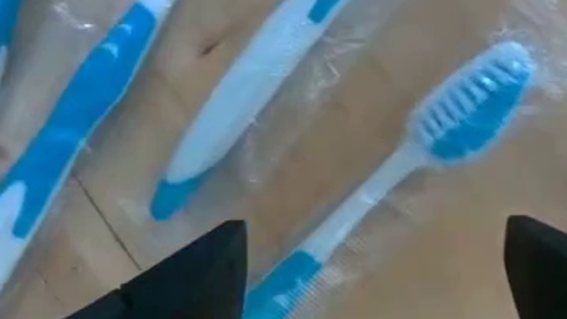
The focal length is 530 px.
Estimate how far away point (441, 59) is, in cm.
11.8
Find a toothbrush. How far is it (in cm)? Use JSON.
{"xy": [284, 39], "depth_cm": 11.7}
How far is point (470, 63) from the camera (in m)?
0.117
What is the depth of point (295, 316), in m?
0.125
